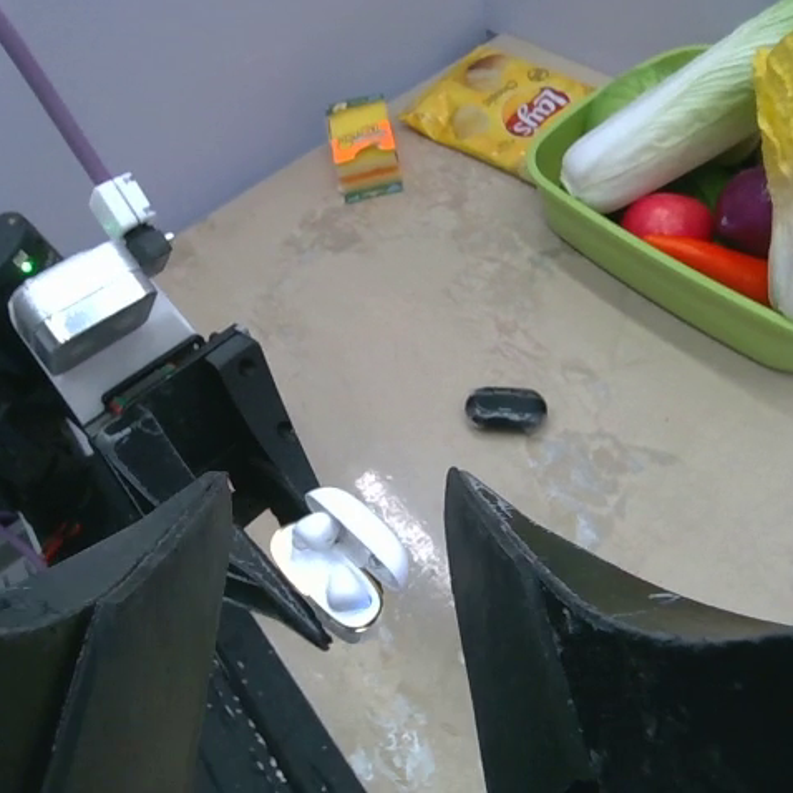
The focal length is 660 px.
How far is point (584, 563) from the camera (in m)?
0.090
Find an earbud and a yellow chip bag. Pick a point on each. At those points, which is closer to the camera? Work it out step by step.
Earbud: pixel (316, 531), depth ≈ 24.8 cm
Yellow chip bag: pixel (491, 103), depth ≈ 76.7 cm
Depths: 24.8 < 76.7
Closer to the camera: earbud
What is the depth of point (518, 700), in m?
0.086
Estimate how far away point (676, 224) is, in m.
0.543
